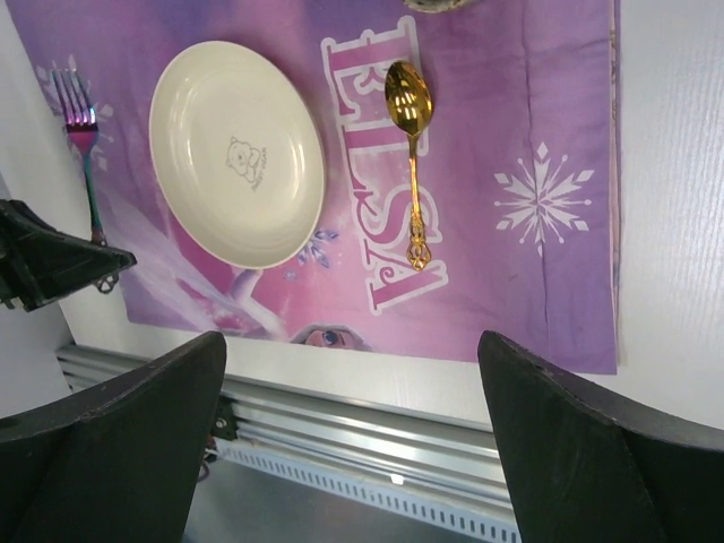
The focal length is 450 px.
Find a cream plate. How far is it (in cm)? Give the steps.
Location: (234, 140)
Edge pixels: (184, 50), (289, 258)
Apparent size = √((289 − 184)² + (258 − 50)²) = 233 px
Real size ≈ 19.8 cm
Distance = focal length × real size ÷ apparent size = 450 × 19.8 ÷ 233 = 38.2 cm
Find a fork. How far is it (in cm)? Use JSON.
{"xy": [79, 113], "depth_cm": 49.3}
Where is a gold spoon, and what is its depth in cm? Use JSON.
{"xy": [408, 98], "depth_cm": 31.0}
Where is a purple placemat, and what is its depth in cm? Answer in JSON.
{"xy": [518, 141], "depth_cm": 30.3}
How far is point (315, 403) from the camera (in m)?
0.516
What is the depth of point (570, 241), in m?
0.315
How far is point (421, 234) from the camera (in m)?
0.366
